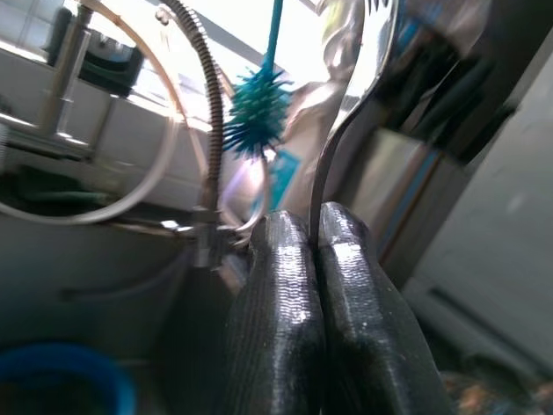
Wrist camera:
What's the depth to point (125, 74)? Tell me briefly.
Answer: Around 40.1 cm.
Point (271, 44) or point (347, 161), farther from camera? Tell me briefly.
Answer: Point (347, 161) lies farther out.
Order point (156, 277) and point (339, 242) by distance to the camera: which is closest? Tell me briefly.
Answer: Point (339, 242), it seems.
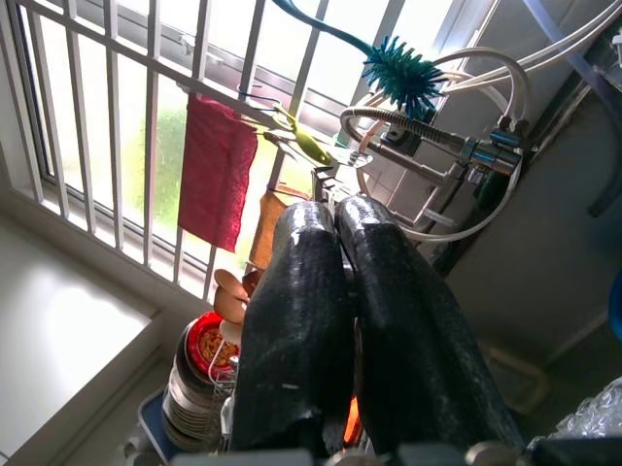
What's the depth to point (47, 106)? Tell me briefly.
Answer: Around 100.7 cm.
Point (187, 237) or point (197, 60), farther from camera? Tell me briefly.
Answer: Point (187, 237) lies farther out.
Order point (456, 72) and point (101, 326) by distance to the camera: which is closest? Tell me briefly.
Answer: Point (456, 72), it seems.
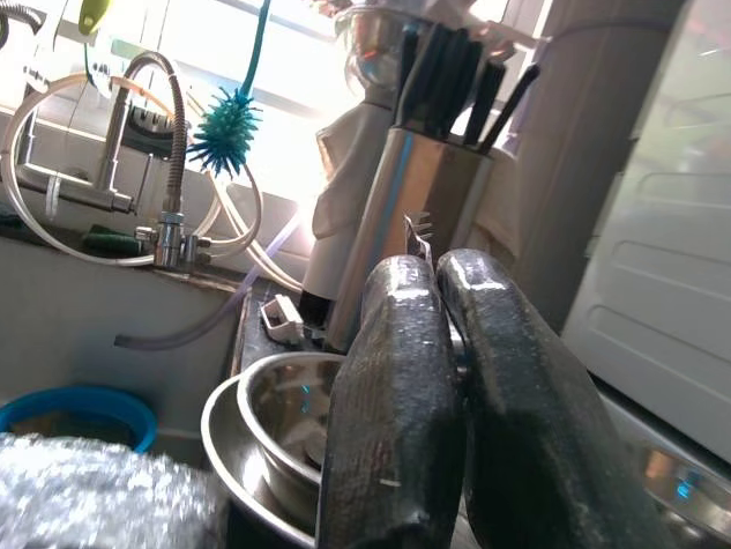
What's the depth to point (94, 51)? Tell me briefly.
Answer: Around 51.9 cm.
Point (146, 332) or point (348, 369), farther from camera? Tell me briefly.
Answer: Point (146, 332) lies farther out.
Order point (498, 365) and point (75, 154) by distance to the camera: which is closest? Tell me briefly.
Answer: Point (498, 365), it seems.
